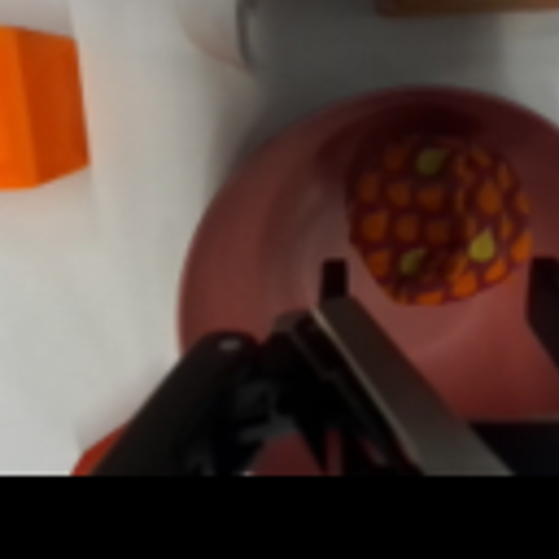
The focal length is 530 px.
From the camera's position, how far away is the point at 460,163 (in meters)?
0.171

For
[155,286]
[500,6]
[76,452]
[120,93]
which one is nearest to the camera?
[500,6]

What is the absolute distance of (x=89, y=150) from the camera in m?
0.236

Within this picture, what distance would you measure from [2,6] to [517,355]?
0.879ft

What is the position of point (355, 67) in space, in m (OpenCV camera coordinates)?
(0.033, -0.092, 0.219)

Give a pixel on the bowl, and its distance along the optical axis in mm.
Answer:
(264, 238), 227 mm

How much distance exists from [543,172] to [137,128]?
0.557 ft

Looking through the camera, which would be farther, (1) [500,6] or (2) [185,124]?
(2) [185,124]

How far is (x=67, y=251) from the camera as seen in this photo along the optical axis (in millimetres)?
252

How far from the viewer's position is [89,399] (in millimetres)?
278

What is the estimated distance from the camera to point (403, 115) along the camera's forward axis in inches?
7.66

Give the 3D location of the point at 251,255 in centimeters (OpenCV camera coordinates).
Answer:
(-1.2, -1.1, 22.6)

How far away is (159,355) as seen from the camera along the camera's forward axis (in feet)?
0.881

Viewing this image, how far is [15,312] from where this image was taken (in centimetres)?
26.3

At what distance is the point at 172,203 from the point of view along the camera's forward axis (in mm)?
243

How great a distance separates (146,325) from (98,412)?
2.05 inches

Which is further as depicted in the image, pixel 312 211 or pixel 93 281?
pixel 93 281

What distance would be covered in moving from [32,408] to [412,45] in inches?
9.73

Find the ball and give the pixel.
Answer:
[434,220]
